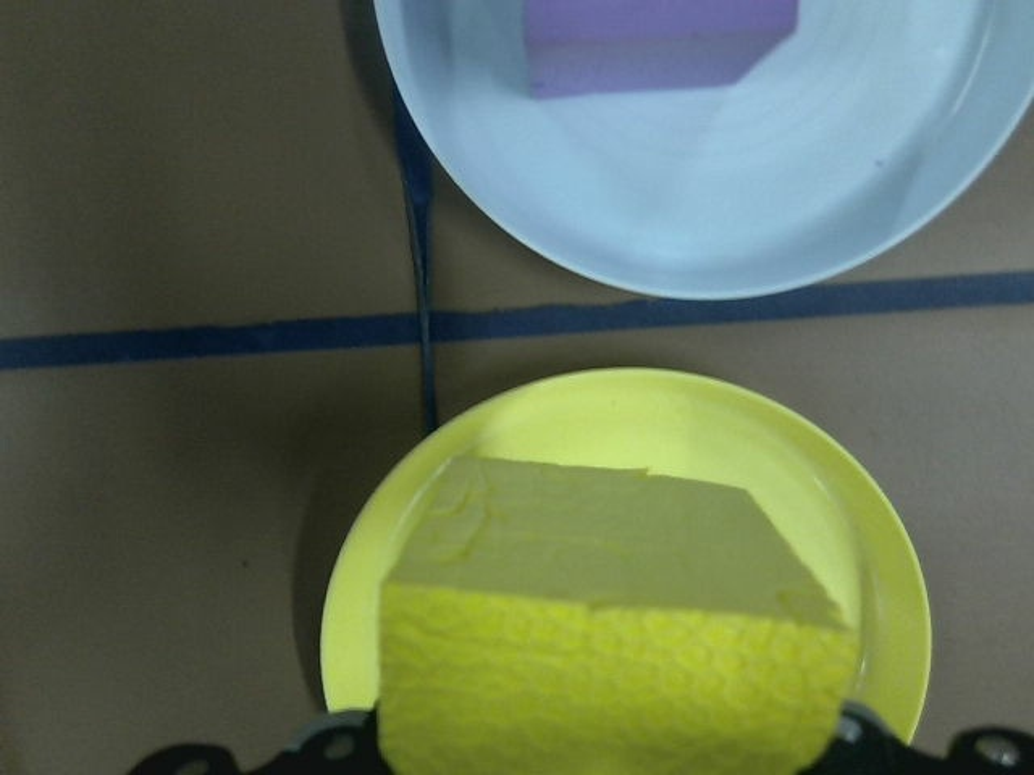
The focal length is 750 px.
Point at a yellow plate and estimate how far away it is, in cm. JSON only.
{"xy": [676, 423], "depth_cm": 23.2}
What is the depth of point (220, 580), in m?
0.250
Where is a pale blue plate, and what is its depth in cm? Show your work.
Location: (763, 184)
Opposite edges: (432, 149), (997, 149)
Size in the image = 997 - 432 = 565 px
Actual size ≈ 15.6 cm
Distance = focal length * actual size / size in the image = 750 * 15.6 / 565 = 20.7 cm
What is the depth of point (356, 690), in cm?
24.1
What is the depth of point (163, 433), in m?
0.242
